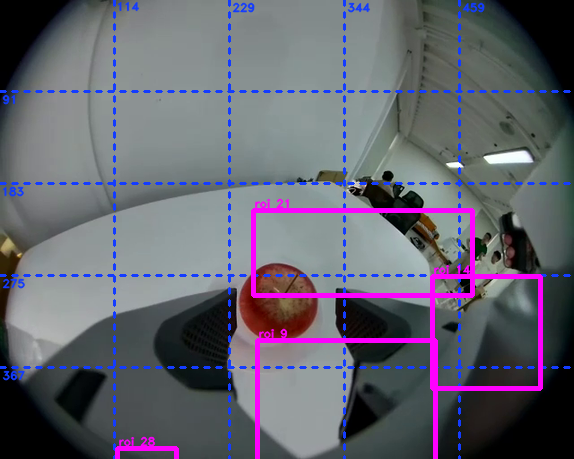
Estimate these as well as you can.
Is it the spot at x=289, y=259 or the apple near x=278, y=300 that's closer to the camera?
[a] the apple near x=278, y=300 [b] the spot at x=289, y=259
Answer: a
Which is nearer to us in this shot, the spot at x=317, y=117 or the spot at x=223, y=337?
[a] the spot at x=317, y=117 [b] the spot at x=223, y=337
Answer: b
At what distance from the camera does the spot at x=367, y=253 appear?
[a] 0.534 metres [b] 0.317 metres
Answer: b
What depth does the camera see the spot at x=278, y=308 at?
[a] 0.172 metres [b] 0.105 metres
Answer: b
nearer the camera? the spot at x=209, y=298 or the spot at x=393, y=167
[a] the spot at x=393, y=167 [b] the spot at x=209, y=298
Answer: b
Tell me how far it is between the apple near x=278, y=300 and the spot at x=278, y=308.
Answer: 0.007 metres
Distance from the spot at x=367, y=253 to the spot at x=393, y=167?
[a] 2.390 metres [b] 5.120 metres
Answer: b
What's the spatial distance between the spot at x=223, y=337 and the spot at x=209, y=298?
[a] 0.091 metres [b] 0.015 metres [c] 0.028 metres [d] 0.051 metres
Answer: c
